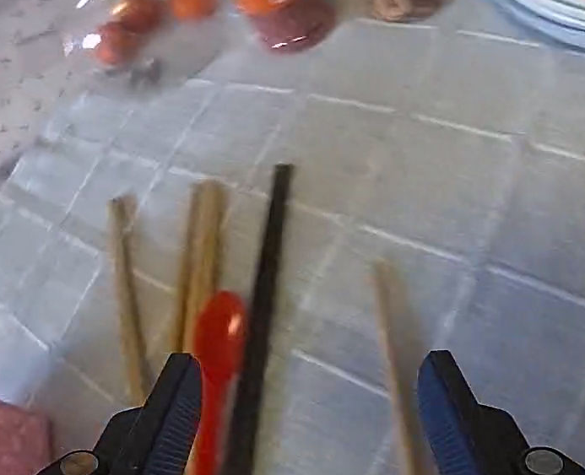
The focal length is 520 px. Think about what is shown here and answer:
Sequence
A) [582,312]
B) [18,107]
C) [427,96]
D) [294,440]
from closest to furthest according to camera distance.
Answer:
[582,312]
[294,440]
[427,96]
[18,107]

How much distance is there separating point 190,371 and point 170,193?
22.9cm

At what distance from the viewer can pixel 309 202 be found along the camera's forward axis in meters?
0.285

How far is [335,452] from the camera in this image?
0.724 ft

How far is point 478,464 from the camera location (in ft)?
0.252

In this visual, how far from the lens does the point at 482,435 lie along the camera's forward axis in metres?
0.084

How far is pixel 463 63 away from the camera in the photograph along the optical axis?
0.941ft

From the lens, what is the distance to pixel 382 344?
0.234 metres

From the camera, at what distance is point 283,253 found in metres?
0.277

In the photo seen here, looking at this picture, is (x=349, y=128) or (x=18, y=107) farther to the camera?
(x=18, y=107)

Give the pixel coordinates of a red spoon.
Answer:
(213, 398)

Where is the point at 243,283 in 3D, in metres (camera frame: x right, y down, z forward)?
(-0.026, 0.025, 0.279)

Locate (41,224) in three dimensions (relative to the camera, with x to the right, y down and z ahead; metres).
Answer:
(-0.195, -0.009, 0.371)

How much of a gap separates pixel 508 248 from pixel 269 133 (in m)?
0.161

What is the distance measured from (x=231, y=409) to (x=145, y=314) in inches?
3.27

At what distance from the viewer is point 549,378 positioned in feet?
0.652

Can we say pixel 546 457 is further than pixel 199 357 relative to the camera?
No

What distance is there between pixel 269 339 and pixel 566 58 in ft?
0.760
